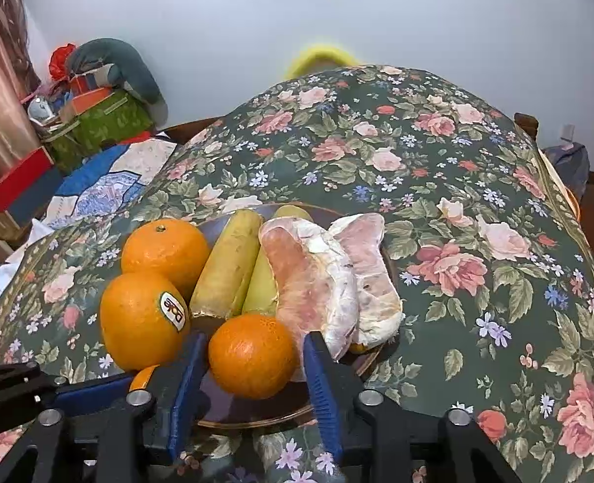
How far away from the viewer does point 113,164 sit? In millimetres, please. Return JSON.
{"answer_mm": 845}
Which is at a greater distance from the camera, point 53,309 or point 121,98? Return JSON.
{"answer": "point 121,98"}
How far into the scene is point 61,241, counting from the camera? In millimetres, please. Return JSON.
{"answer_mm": 340}
